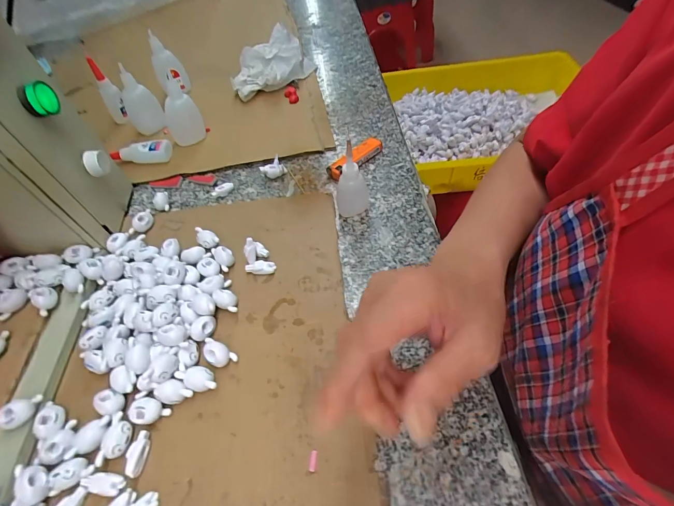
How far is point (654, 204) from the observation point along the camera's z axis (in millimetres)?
170

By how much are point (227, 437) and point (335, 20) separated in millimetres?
796

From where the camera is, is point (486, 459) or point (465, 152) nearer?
point (486, 459)

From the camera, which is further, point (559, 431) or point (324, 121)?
point (324, 121)

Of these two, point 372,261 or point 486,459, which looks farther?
point 372,261

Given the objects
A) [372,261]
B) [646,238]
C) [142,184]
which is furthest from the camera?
[142,184]

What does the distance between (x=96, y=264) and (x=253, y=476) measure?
25.4 cm

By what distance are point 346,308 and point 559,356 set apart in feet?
0.550

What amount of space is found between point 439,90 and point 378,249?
777 mm

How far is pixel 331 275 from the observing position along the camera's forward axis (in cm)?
33.5

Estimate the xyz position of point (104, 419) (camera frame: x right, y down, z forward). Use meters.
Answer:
(-0.177, 0.127, 0.260)

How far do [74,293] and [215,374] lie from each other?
0.169 metres

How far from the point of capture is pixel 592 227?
0.199 meters

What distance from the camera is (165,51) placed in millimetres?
506

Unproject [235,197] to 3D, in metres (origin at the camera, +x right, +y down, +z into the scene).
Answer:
(-0.124, -0.068, 0.416)

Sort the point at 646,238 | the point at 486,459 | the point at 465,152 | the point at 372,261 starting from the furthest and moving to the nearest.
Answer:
the point at 465,152, the point at 372,261, the point at 486,459, the point at 646,238

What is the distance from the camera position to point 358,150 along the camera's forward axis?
0.429 m

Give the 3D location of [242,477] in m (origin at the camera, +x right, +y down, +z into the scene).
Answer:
(-0.066, 0.158, 0.239)

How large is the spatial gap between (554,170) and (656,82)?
80mm

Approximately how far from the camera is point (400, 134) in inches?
18.18

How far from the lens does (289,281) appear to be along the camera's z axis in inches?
13.10

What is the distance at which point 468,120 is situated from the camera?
0.777 meters

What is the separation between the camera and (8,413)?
0.831 feet
